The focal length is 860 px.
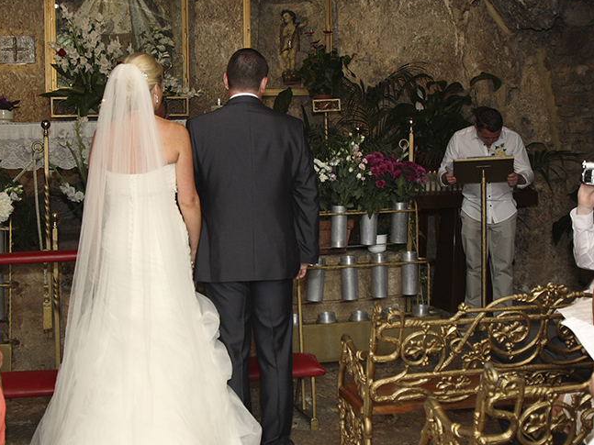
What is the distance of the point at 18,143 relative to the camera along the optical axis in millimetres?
7799

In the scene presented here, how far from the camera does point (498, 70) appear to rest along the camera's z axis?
32.7 ft

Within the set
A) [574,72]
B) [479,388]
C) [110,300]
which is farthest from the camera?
[574,72]

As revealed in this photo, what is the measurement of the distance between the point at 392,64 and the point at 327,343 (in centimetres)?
481

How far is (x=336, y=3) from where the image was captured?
1025 cm

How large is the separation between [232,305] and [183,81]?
5.85 m

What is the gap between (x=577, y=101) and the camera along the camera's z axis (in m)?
9.75

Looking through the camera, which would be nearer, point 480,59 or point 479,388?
point 479,388

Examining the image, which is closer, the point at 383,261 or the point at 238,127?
the point at 238,127

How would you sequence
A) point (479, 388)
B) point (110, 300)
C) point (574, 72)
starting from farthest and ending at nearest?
1. point (574, 72)
2. point (110, 300)
3. point (479, 388)

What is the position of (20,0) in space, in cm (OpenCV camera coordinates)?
(-316, -254, 963)

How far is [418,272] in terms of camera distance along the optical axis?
6.69 m

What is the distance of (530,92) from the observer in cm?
990

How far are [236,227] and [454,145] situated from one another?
14.3 ft

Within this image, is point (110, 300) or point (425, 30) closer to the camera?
point (110, 300)

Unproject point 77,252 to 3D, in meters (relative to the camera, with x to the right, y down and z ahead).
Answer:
(-1.14, 0.16, 4.41)

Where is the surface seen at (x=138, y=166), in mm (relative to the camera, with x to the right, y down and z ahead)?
(-766, -270, 4103)

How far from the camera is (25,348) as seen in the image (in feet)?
20.1

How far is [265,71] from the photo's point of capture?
448 cm

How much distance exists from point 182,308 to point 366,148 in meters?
3.67

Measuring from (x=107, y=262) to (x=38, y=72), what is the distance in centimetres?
628

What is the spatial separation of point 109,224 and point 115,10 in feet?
20.4

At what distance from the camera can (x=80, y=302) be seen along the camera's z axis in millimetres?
4030
